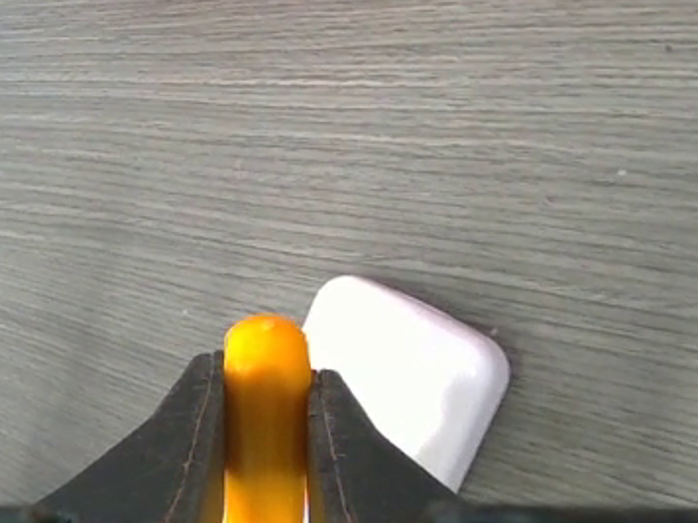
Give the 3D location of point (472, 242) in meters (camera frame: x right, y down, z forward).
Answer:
(0.032, -0.005, 0.207)

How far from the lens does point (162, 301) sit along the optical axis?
0.259m

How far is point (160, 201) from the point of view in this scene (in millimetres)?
268

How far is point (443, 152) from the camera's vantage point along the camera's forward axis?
21.6cm

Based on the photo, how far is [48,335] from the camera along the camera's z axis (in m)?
0.285

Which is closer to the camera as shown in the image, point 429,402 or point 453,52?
point 429,402

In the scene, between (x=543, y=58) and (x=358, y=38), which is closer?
(x=543, y=58)

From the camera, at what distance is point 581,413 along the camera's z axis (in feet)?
0.607

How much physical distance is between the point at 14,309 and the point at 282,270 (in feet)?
0.429

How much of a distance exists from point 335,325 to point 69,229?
13.9cm

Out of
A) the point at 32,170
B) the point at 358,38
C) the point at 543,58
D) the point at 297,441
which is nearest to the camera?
the point at 297,441

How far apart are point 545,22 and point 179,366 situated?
0.150 m

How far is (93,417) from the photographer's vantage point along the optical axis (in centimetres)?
26.5

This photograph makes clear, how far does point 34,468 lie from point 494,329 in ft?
0.601

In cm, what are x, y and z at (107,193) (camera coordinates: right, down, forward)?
(-9.1, -2.5, 28.2)

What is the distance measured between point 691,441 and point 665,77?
85 mm

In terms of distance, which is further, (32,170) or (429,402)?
(32,170)

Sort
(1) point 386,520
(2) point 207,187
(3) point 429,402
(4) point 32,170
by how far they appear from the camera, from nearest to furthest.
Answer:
1. (1) point 386,520
2. (3) point 429,402
3. (2) point 207,187
4. (4) point 32,170

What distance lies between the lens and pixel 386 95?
0.229 meters

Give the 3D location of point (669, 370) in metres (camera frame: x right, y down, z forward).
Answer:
(0.071, 0.025, 0.178)

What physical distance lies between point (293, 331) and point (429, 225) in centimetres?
9.0

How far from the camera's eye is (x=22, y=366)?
0.290m

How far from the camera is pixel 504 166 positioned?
20.6cm
